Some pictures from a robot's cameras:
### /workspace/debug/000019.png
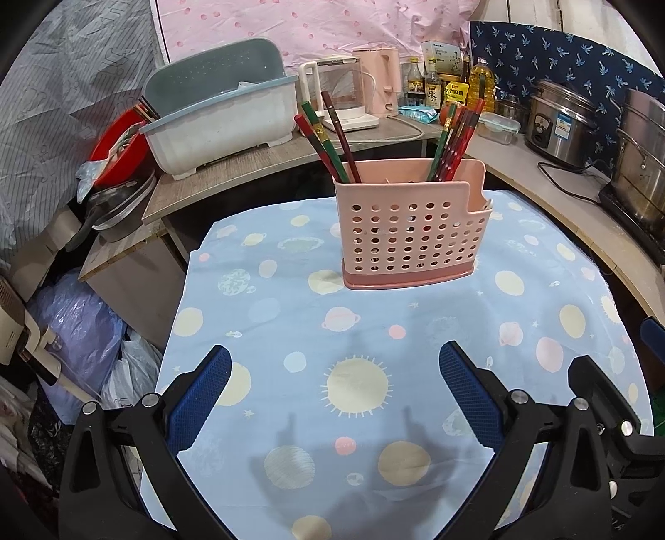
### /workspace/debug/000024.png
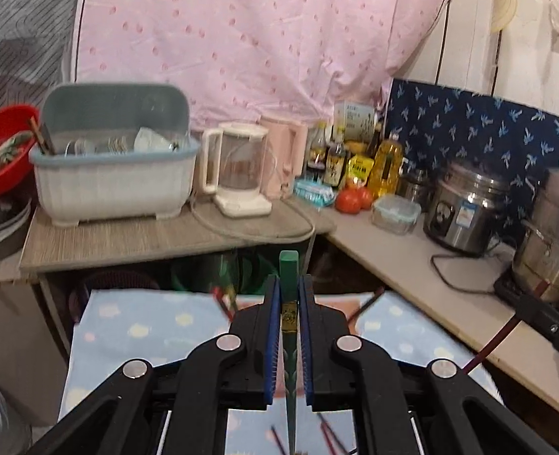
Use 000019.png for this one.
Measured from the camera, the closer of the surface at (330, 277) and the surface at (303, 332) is the surface at (303, 332).
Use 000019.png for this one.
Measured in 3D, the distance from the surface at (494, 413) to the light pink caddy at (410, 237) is 234 mm.
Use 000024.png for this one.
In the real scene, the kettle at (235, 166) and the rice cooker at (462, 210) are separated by 668 mm, point to point.
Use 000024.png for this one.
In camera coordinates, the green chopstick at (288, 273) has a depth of 113 mm.
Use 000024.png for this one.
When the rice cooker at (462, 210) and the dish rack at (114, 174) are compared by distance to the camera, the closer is the dish rack.
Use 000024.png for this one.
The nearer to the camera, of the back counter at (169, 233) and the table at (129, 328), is the table.
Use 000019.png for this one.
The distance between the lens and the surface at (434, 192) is 226 mm.
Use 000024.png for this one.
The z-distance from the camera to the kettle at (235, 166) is 806 mm.
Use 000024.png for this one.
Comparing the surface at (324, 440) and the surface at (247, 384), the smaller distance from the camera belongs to the surface at (247, 384).
